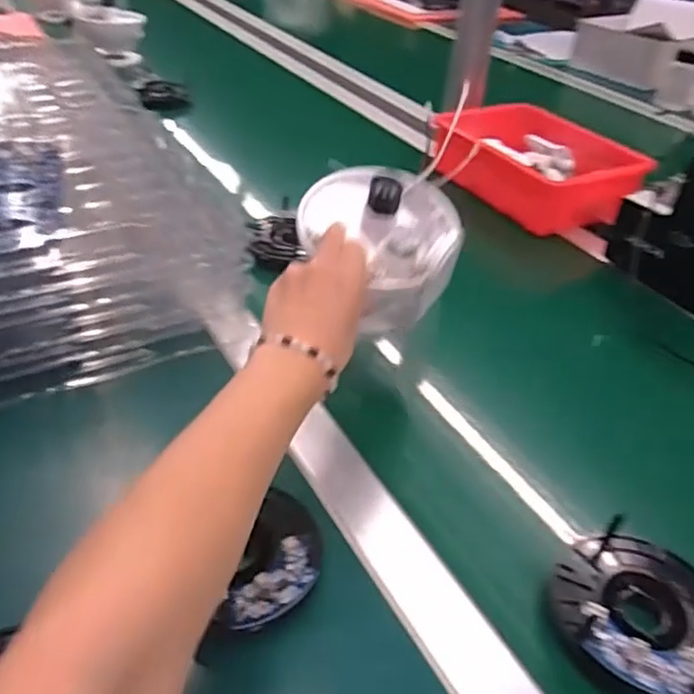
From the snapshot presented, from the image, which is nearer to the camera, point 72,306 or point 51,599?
point 51,599

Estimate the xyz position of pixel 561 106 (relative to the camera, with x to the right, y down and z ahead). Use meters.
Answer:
(0.511, -0.573, 1.501)

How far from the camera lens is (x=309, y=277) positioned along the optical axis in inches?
15.24

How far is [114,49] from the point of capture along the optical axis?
1196mm

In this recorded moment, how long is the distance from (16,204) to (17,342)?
13.1 centimetres

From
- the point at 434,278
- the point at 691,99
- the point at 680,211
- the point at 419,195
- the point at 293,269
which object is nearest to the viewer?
the point at 293,269

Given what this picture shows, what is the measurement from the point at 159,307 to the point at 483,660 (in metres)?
0.35

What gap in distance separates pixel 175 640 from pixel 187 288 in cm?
34.8

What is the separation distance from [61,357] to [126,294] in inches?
2.72

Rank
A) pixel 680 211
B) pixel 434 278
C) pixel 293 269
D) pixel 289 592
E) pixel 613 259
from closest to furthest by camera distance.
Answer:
pixel 289 592, pixel 293 269, pixel 434 278, pixel 680 211, pixel 613 259

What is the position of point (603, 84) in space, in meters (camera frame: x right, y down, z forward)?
(0.563, -0.577, 1.381)

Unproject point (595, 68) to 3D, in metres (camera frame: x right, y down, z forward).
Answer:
(0.550, -0.618, 1.394)

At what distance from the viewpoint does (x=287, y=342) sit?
0.37 m

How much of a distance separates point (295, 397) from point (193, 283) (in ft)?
0.74

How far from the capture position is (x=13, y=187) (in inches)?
21.11

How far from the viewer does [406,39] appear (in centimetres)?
214.0

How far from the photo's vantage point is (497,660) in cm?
34.9

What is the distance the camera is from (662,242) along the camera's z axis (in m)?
0.64

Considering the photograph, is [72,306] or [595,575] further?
[72,306]

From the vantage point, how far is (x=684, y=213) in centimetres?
61.8

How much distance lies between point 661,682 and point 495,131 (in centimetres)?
75.8

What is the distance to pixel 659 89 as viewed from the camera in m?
1.25

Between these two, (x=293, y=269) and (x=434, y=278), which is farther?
(x=434, y=278)
